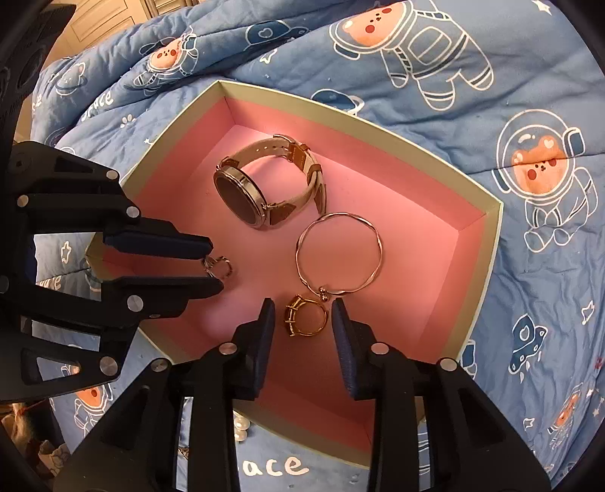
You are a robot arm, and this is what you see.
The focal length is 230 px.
**The point at (155, 201) or the matt pink paper-lined box at (487, 242): which one is nearer the camera?**
matt pink paper-lined box at (487, 242)

**Estimate how far from the lens the point at (205, 302) is. In metres, please.**
0.132

**The point at (345, 358) is how far from the camera? In metres, please.**
0.082

**Is the point at (406, 159) more distant from the camera than 0.05 m? True or false?**
true

**For this image, is the point at (367, 188) less than 0.3 m away from the camera? True or false?**
true

**Please report the distance between the lens and the point at (283, 51). In metres, please.**
0.143

